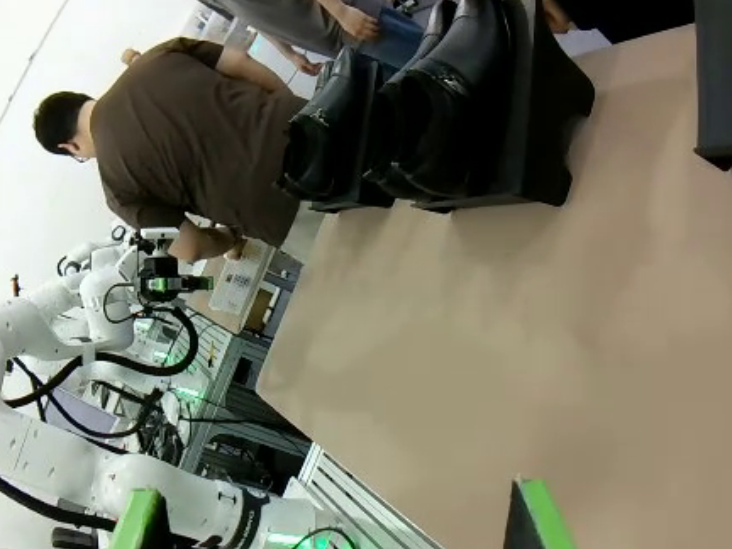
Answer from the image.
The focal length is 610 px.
[request] I'd like the distance from the camera to the surface at [563, 202].
[A] 34.0 centimetres
[B] 18.0 centimetres
[C] 64.0 centimetres
[D] 9.6 centimetres
[reply] C
[request] What distance separates the surface at [39, 200] from the camera?
[A] 193.9 centimetres
[B] 602.6 centimetres
[C] 1062.4 centimetres
[D] 341.8 centimetres
[reply] D
[request] Any idea how far the surface at [729, 27] is from the surface at [104, 53]?
[A] 378.2 centimetres
[B] 602.4 centimetres
[reply] A
[request] Please identify which of the surface at [729, 27] and the surface at [104, 53] is nearest the camera.
[A] the surface at [729, 27]
[B] the surface at [104, 53]
[reply] A
[request] The surface at [515, 410] is it farther from camera than the surface at [239, 158]?
[A] No
[B] Yes
[reply] A
[request] Guess how far the surface at [410, 227] is from the lens.
[A] 313.5 centimetres
[B] 170.0 centimetres
[C] 92.2 centimetres
[D] 50.0 centimetres
[reply] C
